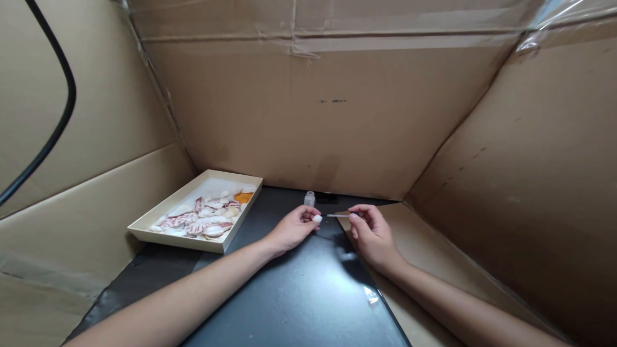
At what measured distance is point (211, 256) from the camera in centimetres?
28.0

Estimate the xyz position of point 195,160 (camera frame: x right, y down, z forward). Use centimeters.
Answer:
(-31.1, -4.6, 44.0)

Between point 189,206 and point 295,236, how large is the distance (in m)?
0.269

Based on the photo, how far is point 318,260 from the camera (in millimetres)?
295

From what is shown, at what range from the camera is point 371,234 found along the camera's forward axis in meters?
0.261

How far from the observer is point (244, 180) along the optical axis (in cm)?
48.8

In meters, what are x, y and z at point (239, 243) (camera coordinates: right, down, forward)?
(-0.144, 0.191, 0.337)

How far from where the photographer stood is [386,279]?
0.256 meters

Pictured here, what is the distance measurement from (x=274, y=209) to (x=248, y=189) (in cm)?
10.6

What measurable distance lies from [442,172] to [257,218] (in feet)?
1.353

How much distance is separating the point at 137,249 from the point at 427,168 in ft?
1.958

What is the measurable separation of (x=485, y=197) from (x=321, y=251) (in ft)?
0.949

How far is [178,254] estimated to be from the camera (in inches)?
11.07

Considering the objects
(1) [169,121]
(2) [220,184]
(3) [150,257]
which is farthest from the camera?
(2) [220,184]

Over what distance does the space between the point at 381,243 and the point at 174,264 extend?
336 mm

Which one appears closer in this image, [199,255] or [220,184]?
[199,255]

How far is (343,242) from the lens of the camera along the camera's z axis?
1.117ft

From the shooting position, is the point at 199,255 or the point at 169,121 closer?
the point at 199,255

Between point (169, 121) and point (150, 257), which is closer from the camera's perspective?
point (150, 257)

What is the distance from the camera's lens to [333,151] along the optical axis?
39.5 cm

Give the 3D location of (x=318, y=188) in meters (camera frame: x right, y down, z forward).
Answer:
(0.025, 0.053, 0.453)

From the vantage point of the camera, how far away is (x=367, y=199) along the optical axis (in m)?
0.495

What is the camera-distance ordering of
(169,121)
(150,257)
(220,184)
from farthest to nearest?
(220,184) → (169,121) → (150,257)
